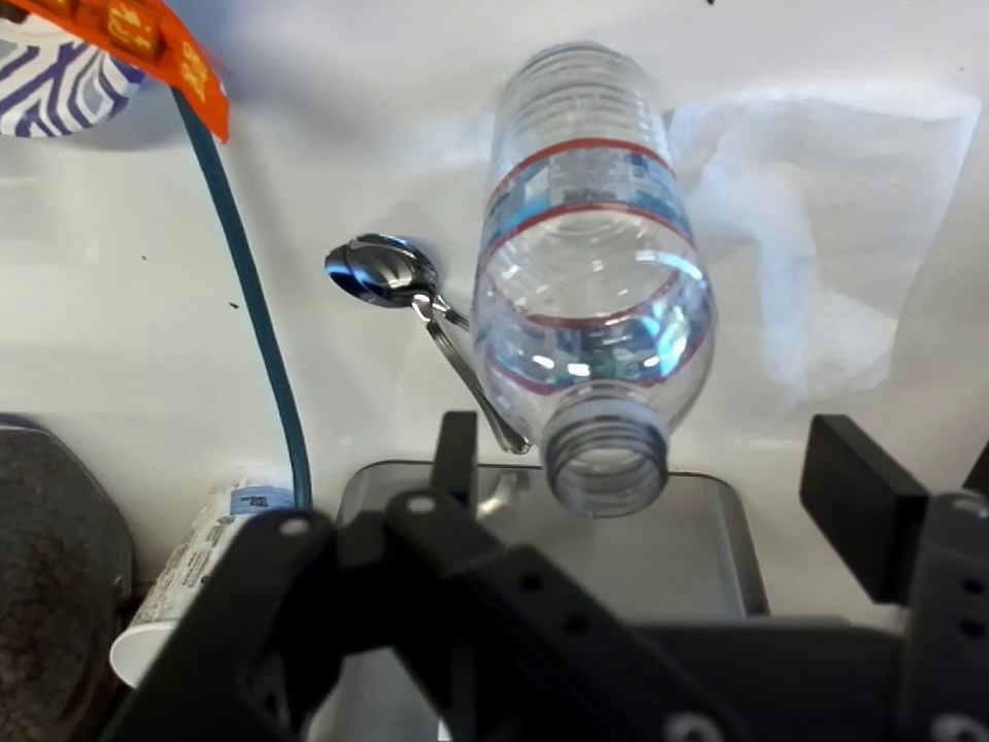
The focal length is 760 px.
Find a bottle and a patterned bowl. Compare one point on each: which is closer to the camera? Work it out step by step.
Bottle: at (592, 312), depth ≈ 17.7 cm
Patterned bowl: at (25, 80), depth ≈ 27.9 cm
Compare the depths: 17.7 < 27.9
Closer to the camera: bottle
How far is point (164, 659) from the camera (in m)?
0.087
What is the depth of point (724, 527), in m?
0.422
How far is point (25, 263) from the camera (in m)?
0.363
